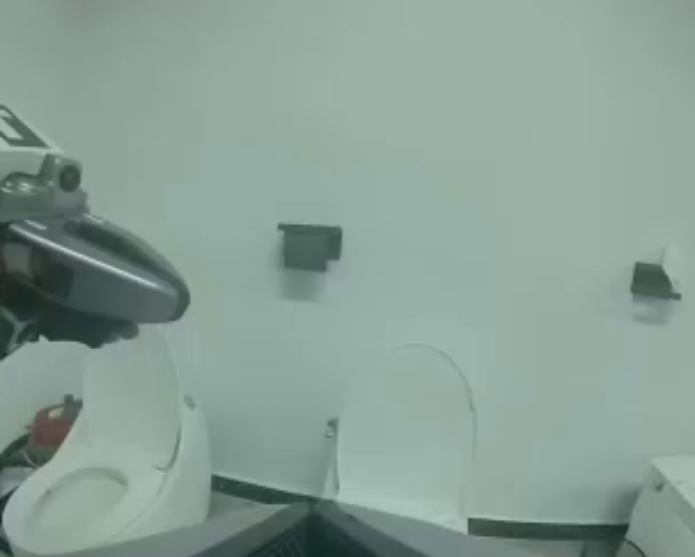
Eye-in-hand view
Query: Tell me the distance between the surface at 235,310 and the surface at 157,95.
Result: ~84.3 cm
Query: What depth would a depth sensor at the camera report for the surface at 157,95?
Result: ~109.5 cm
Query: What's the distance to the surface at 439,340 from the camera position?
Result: ~105.2 cm
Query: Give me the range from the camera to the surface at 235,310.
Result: ~112.4 cm
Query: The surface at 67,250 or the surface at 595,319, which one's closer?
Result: The surface at 67,250
